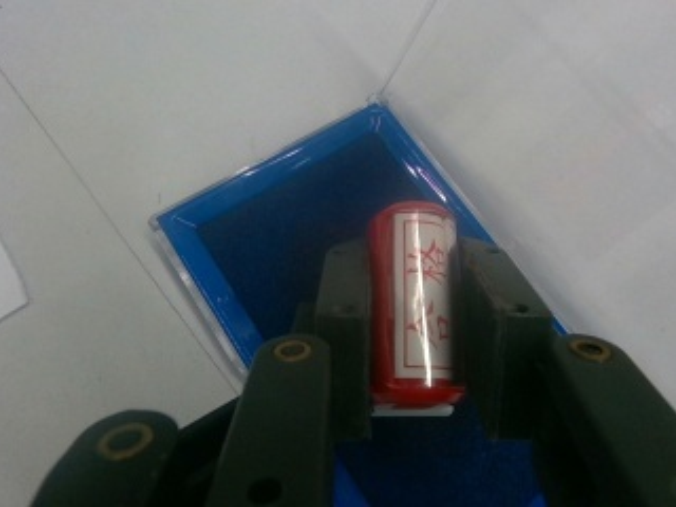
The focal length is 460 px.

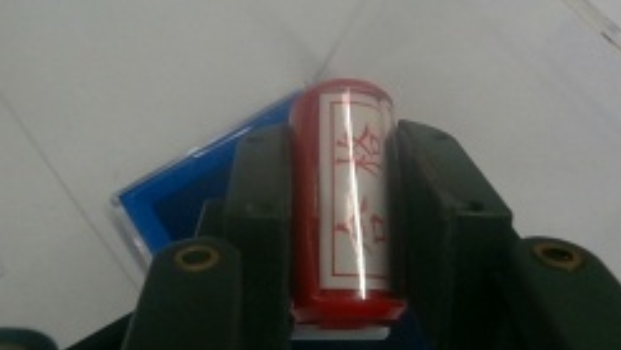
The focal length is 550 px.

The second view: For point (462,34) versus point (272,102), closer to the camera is point (462,34).
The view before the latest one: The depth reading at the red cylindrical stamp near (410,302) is 8.8 centimeters.
